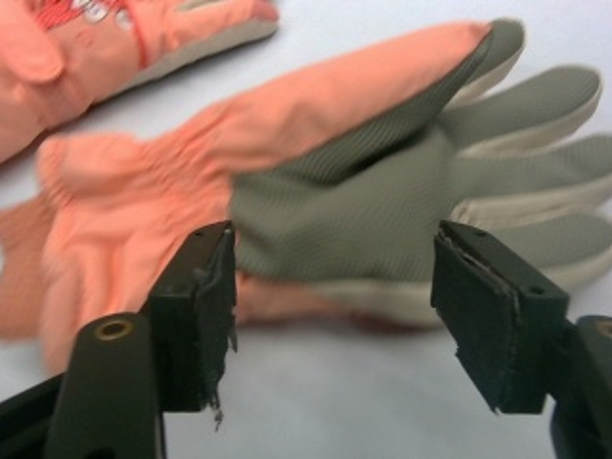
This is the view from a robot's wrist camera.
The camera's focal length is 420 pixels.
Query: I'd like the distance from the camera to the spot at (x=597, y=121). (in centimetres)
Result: 19.8
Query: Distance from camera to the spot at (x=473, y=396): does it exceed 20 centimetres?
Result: No.
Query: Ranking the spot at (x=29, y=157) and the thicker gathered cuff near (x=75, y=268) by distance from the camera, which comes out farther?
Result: spot at (x=29, y=157)
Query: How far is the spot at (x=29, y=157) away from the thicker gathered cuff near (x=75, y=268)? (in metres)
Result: 0.136
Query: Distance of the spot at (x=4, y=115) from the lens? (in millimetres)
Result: 187
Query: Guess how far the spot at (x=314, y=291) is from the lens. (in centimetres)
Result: 13.0
